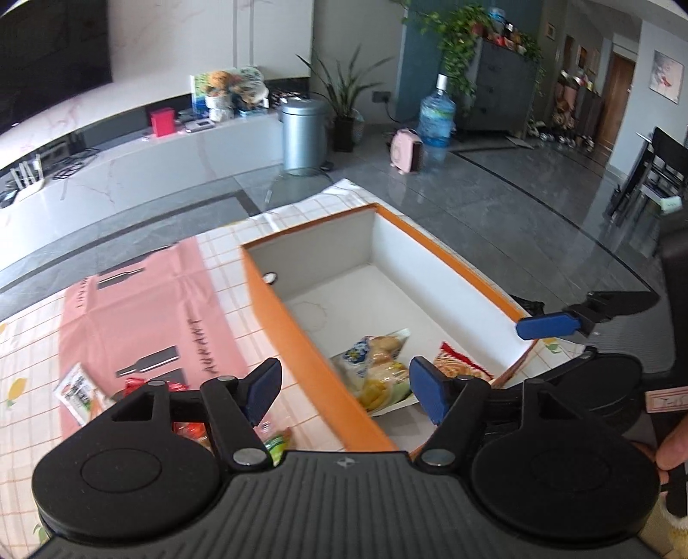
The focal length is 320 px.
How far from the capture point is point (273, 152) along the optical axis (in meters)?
1.690

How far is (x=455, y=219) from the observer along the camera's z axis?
1.458m

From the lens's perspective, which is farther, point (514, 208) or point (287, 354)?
point (514, 208)

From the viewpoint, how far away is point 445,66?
2059 mm

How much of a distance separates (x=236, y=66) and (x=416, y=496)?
2.001 metres

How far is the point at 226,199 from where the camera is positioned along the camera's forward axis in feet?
4.794

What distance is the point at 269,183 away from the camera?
1.593 meters

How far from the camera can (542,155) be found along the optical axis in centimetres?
260.9

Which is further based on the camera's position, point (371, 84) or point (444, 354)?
point (371, 84)

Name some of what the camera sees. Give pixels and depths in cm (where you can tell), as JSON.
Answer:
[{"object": "pink runner", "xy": [142, 310], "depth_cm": 41.6}, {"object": "yellow-and-blue bag", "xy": [378, 366], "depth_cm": 30.4}, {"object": "orange-rimmed white box", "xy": [296, 340], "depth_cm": 29.1}, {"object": "white packet", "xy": [77, 391]}]

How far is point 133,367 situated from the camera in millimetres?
347

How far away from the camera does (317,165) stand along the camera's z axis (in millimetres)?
1695

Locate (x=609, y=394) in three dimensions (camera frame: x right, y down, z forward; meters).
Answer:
(0.106, 0.043, 0.091)

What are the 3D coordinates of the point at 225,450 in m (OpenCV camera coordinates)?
(-0.027, 0.036, 0.061)

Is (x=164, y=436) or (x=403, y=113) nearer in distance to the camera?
(x=164, y=436)

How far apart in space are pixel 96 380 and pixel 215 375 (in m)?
0.181

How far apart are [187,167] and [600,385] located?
178.0 cm

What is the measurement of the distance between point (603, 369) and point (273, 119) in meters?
1.822
